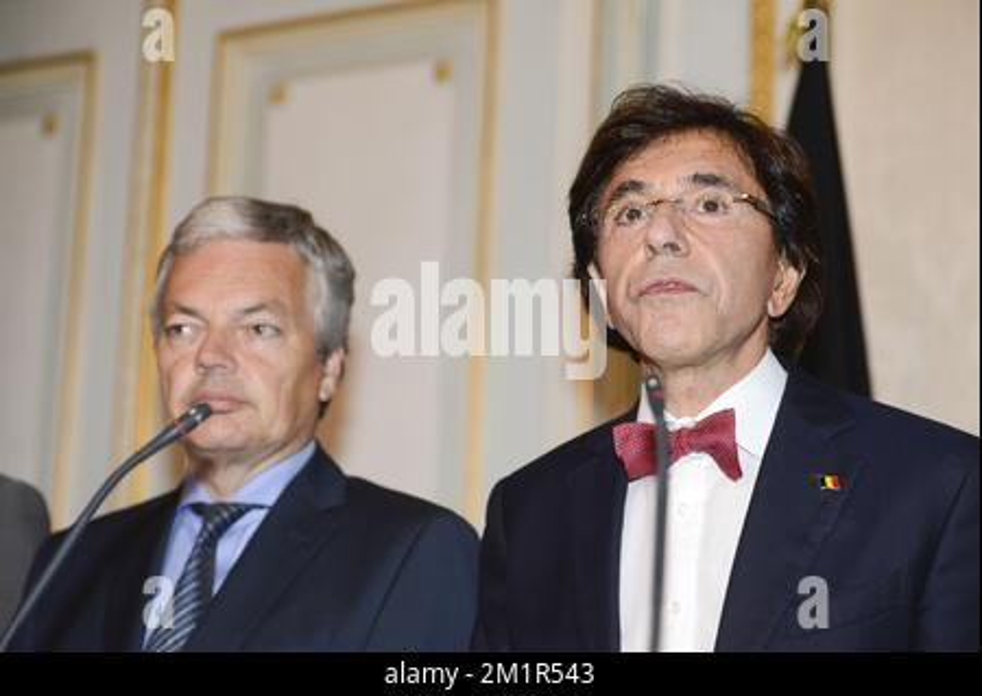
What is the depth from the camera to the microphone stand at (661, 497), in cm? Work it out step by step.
Opposite edges: (654, 374), (659, 650)
True size parallel to the image plane ≈ 18.5 cm
Apparent size = √((659 - 654)² + (650 - 374)²) = 276 px
Focal length ≈ 3630 px
Distance = focal length × true size / apparent size = 3630 × 18.5 / 276 = 243.3 cm
